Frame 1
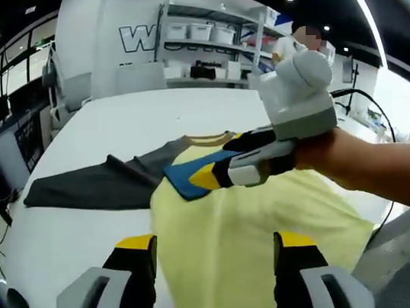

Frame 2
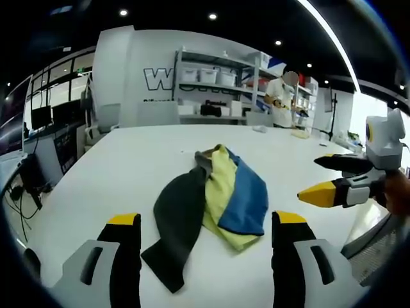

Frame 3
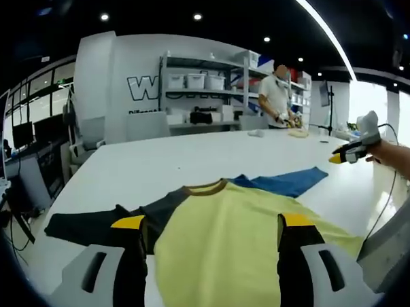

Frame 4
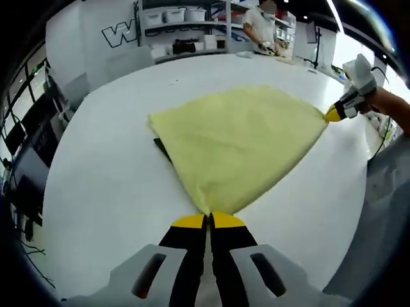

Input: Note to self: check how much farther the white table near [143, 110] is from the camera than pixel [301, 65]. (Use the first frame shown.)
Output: About 0.504 m.
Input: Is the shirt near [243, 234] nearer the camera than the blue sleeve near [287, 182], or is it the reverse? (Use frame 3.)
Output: That's the shirt.
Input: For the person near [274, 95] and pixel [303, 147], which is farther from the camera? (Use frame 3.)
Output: The person near [274, 95], it's more distant.
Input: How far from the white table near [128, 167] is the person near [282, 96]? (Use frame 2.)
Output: Roughly 1.725 m in a straight line.
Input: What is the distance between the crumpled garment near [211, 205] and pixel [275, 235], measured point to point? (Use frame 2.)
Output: Best guess: 0.176 m.
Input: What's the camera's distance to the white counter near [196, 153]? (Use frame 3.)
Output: 0.701 m from the camera.
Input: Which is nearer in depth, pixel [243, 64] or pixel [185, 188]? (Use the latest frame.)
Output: Pixel [185, 188] is the nearer one.
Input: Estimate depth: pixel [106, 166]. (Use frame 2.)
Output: About 0.377 m.
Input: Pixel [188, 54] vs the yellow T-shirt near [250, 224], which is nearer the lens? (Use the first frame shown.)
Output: It's the yellow T-shirt near [250, 224].
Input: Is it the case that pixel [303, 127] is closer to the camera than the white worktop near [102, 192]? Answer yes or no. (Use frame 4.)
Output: no
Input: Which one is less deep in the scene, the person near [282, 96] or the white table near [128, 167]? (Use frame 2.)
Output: The white table is nearer the lens.
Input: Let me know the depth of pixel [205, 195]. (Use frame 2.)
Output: Looks like 0.264 m.
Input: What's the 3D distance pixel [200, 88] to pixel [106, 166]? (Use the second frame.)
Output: My estimate is 2.604 m.
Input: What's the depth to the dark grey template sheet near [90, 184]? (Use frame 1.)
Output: About 0.239 m.
